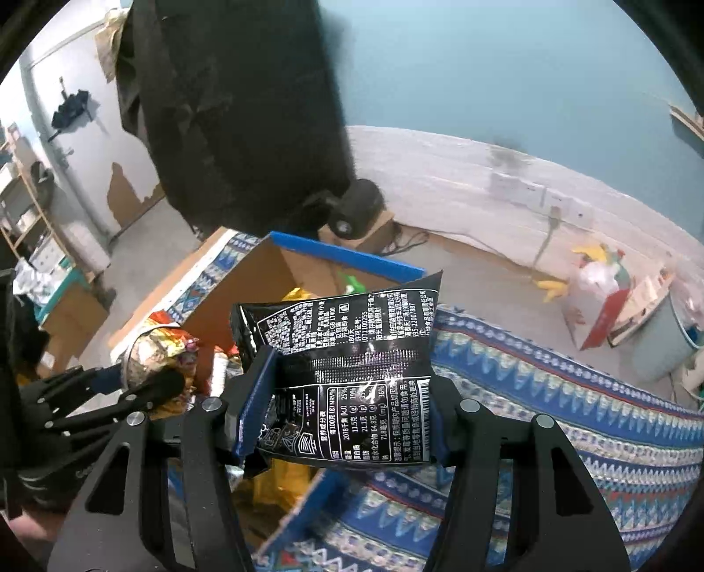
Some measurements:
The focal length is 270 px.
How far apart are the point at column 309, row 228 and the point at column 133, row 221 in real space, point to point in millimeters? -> 2002 mm
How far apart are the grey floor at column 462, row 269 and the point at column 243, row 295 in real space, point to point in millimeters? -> 746 mm
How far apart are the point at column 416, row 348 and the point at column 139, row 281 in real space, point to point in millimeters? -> 1604 mm
